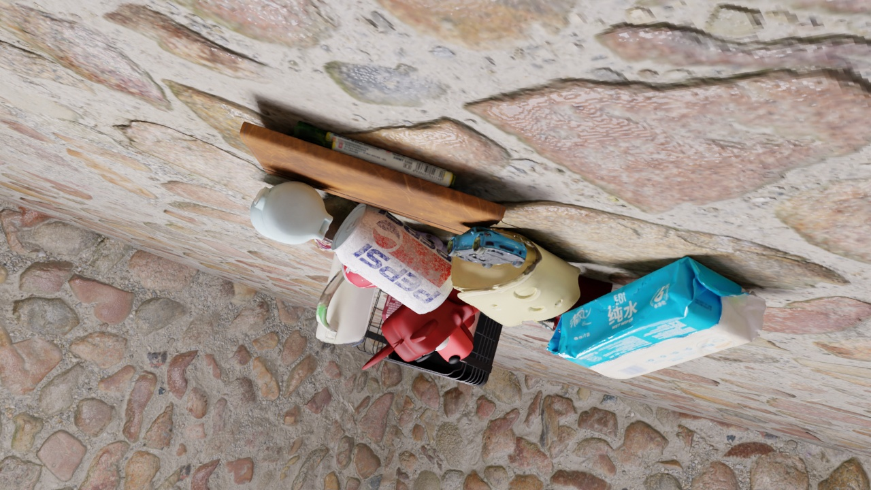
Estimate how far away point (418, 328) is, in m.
0.784
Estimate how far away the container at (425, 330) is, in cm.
106.2
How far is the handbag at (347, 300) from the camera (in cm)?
95.6
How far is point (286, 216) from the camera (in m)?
0.678
